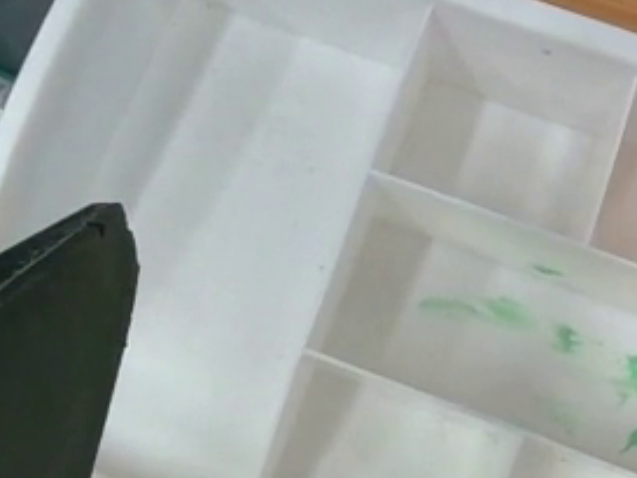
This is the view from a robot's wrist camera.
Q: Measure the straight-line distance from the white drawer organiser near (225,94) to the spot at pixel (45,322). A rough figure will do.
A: Roughly 9 in.
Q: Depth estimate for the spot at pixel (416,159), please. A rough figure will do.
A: Roughly 12 in.
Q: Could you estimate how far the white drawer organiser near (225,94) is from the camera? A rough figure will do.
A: Roughly 13 in.
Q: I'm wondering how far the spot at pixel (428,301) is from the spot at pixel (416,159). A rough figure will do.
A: Roughly 2 in.
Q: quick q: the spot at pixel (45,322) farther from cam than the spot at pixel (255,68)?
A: No.
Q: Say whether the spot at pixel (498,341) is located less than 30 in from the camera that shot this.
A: Yes.
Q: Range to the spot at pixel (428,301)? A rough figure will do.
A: Roughly 13 in.
